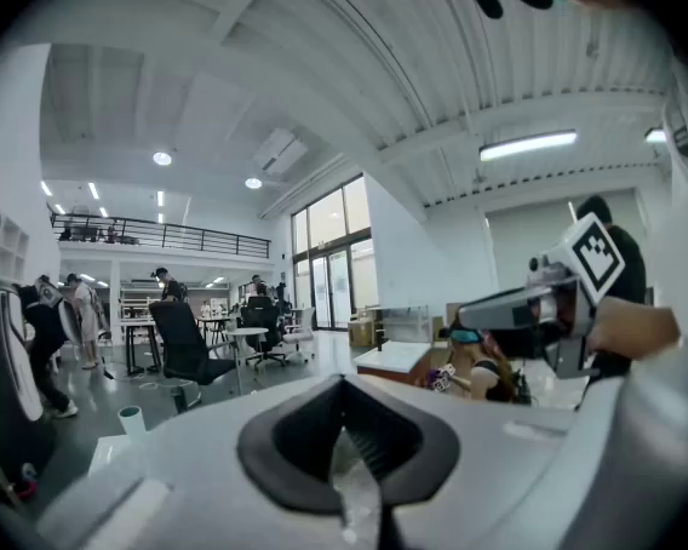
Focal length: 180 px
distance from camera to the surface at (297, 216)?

roughly 6.266 m

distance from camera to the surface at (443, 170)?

roughly 2.259 m

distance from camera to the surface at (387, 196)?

roughly 3.994 m

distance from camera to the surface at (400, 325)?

roughly 3.536 m

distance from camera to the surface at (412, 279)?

roughly 3.597 m

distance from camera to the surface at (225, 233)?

roughly 5.322 m

